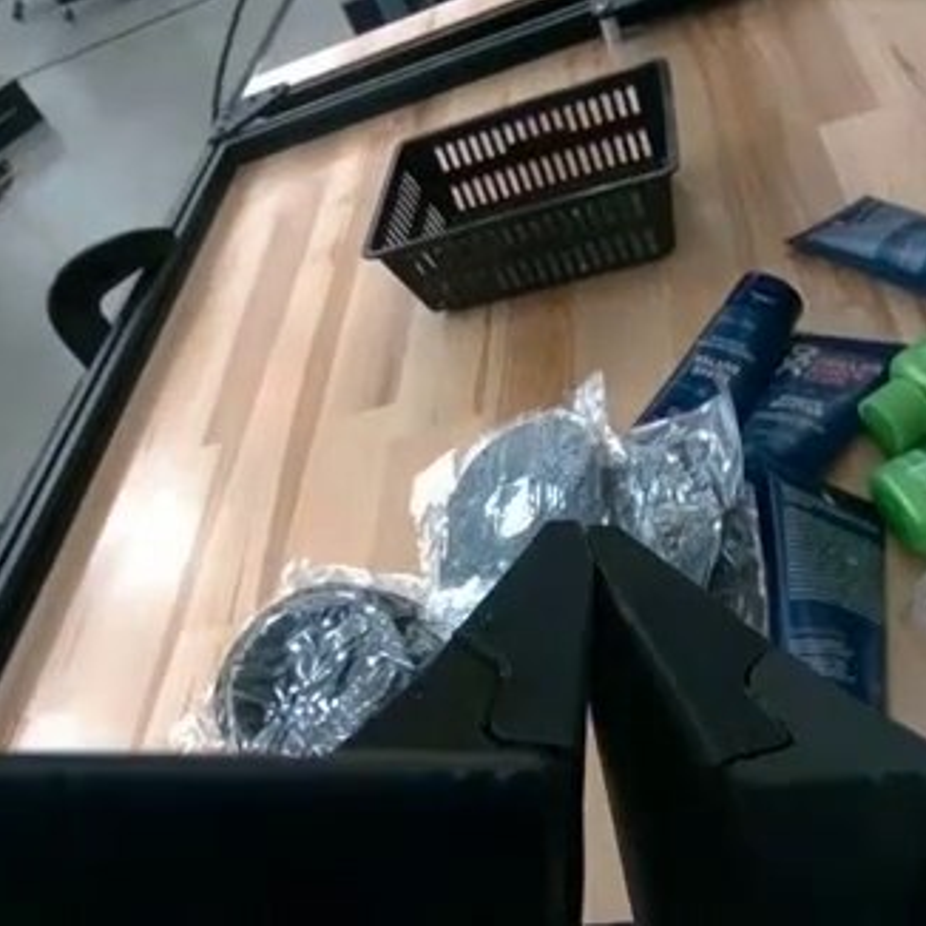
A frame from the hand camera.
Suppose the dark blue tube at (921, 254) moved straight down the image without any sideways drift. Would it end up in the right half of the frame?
Yes
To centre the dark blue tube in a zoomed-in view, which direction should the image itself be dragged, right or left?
Left
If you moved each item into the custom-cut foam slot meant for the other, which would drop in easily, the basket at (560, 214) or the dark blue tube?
The dark blue tube
